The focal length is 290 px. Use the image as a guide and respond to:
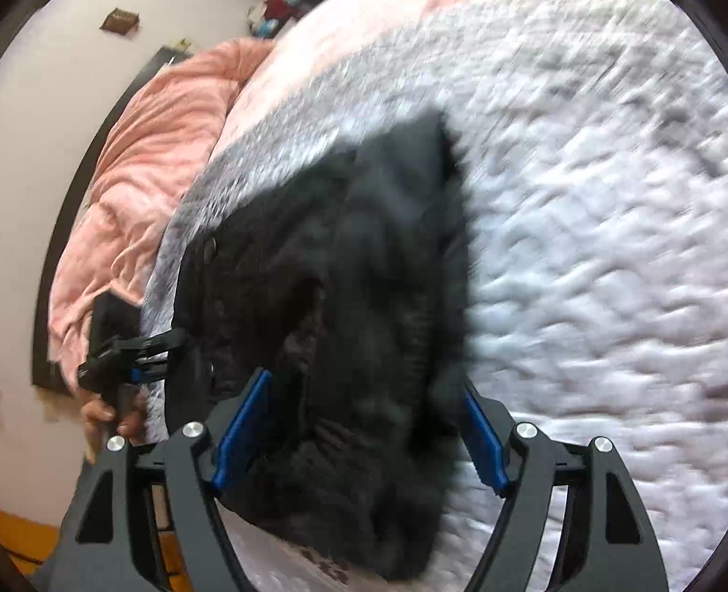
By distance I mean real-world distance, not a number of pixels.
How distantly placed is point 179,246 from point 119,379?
47.7 centimetres

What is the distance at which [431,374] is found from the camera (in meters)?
0.128

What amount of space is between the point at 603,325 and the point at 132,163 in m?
1.039

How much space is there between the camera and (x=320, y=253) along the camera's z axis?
0.180 metres

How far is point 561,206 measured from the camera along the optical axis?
0.356 ft

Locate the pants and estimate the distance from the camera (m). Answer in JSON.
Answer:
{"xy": [359, 273], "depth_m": 0.151}

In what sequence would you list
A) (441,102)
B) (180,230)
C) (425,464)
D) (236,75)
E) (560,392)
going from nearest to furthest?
(560,392) → (425,464) → (441,102) → (180,230) → (236,75)

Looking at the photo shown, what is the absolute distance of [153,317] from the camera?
0.571m

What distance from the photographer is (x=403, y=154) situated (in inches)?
6.23

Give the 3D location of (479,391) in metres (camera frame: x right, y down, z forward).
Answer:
(0.053, 0.043, 0.119)

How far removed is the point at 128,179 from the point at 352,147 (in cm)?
78.2

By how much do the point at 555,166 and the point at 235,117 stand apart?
887 mm

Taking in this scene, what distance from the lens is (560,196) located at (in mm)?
109

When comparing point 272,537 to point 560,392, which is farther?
point 272,537

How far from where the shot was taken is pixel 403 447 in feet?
0.405

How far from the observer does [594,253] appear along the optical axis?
9.5 cm

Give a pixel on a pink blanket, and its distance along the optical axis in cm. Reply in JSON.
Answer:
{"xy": [146, 154], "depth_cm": 62.0}

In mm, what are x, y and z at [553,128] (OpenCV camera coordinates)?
(105, -92, 113)

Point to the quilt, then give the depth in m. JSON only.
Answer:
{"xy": [595, 249], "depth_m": 0.095}

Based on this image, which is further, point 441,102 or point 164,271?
point 164,271
